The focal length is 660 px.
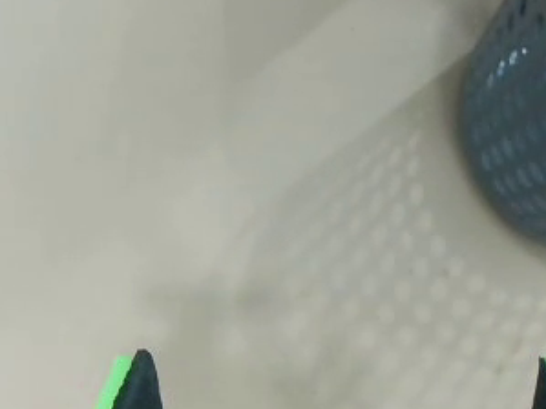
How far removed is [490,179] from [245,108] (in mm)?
174

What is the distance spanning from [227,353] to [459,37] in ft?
0.95

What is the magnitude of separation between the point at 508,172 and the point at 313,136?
13.7cm

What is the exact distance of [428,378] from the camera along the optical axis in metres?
0.44

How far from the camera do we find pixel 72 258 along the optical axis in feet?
1.40

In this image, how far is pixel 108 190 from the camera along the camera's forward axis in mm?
435

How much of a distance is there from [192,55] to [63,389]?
9.61 inches

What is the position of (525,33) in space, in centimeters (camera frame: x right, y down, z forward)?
(12.9, -8.9, 31.8)

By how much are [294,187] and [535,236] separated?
0.18 metres

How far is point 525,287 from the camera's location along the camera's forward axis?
1.490ft

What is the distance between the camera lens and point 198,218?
1.440ft

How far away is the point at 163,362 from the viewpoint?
42.0 cm

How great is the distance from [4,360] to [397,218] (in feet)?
0.94

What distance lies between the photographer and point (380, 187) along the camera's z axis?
45.6 centimetres

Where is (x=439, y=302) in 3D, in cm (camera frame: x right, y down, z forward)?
(11.4, 6.8, 44.6)

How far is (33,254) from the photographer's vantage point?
16.65 inches

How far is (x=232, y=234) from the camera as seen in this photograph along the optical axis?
439 mm

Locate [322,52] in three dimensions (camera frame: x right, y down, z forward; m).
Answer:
(0.034, -0.110, 0.469)
